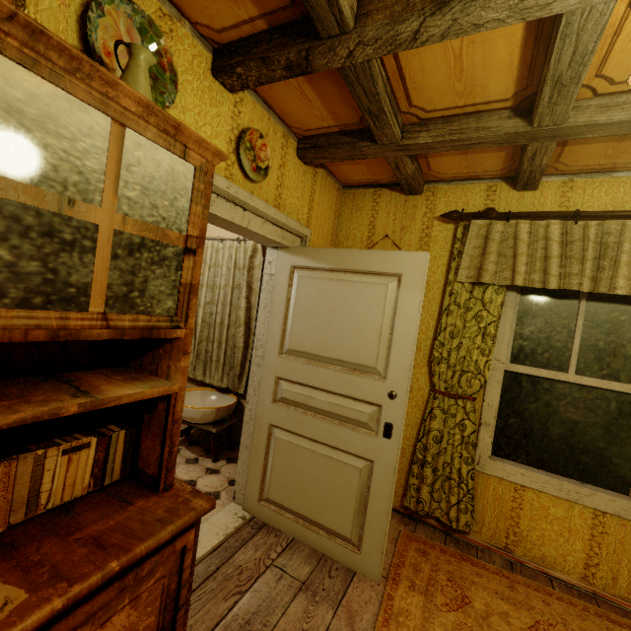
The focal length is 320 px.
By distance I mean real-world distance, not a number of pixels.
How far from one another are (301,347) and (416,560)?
1.72 m

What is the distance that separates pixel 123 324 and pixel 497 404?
260cm

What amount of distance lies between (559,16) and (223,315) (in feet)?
11.1

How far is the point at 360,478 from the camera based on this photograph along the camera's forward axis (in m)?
2.06

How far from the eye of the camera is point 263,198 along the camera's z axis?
2.11m

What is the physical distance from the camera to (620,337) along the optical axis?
222 centimetres

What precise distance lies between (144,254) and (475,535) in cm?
305

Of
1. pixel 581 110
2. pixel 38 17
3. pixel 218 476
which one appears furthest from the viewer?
pixel 218 476

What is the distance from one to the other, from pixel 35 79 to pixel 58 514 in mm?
1176

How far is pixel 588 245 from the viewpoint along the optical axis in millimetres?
2113

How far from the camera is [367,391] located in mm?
2064

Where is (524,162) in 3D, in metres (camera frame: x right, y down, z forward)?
(1.35, -0.99, 2.04)

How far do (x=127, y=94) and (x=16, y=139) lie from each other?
299 mm

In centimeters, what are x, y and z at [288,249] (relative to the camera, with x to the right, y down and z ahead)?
(-21, -50, 239)

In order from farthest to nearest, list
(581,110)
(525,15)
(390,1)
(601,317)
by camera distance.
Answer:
(601,317)
(581,110)
(390,1)
(525,15)

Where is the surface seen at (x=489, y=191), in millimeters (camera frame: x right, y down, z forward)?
(1407, -1000, 2551)

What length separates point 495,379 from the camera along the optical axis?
247cm

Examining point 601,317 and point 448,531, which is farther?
point 448,531

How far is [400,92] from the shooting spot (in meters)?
1.73

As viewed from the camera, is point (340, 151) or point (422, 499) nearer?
point (340, 151)

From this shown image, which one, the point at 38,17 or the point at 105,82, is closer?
the point at 105,82

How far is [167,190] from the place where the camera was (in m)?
1.00

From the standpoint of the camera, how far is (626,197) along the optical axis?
2168 mm
